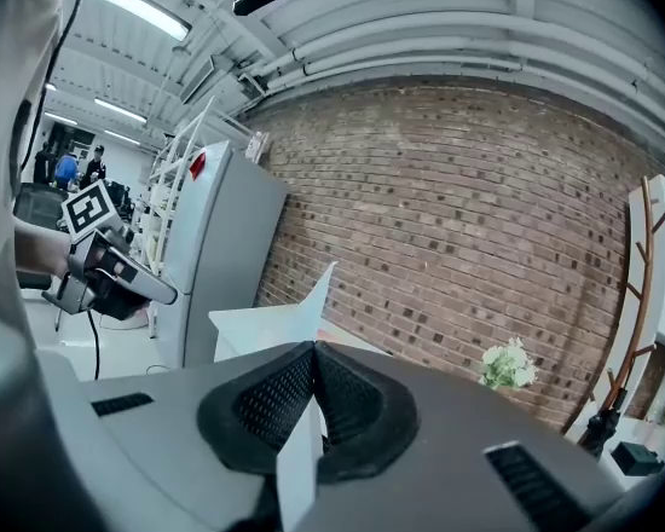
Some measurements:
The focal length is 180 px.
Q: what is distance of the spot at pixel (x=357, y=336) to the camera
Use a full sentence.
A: The spot at pixel (x=357, y=336) lies at roughly 98.3 centimeters from the camera.
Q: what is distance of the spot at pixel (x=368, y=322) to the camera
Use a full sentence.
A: The spot at pixel (x=368, y=322) lies at roughly 96.6 centimeters from the camera.
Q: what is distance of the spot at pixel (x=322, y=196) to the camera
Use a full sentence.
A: The spot at pixel (x=322, y=196) lies at roughly 117.5 centimeters from the camera.
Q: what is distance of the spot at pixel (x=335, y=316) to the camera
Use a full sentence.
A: The spot at pixel (x=335, y=316) lies at roughly 105.6 centimeters from the camera.
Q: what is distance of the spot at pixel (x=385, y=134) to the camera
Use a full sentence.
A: The spot at pixel (x=385, y=134) lies at roughly 99.1 centimeters from the camera.
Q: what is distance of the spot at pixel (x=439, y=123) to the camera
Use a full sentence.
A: The spot at pixel (x=439, y=123) lies at roughly 83.4 centimeters from the camera.
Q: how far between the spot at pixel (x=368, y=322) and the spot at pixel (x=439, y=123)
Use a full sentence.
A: The vector from the spot at pixel (x=368, y=322) to the spot at pixel (x=439, y=123) has a length of 123.0 centimeters.
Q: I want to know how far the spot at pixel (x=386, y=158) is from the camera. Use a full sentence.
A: Looking through the camera, the spot at pixel (x=386, y=158) is about 98.2 centimeters away.
